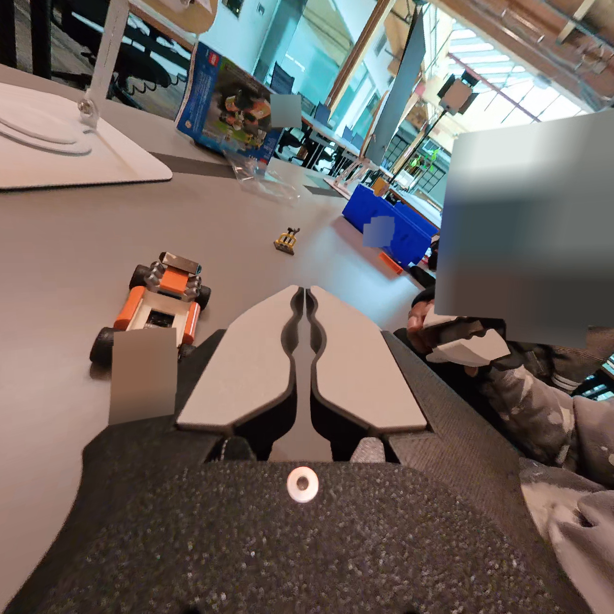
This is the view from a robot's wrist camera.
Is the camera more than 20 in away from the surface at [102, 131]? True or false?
false

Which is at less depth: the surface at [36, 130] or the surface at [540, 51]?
surface at [36, 130]

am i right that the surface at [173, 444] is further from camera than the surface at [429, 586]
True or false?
true

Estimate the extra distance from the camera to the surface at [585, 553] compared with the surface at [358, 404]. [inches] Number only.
5.3

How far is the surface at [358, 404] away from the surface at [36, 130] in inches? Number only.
14.8

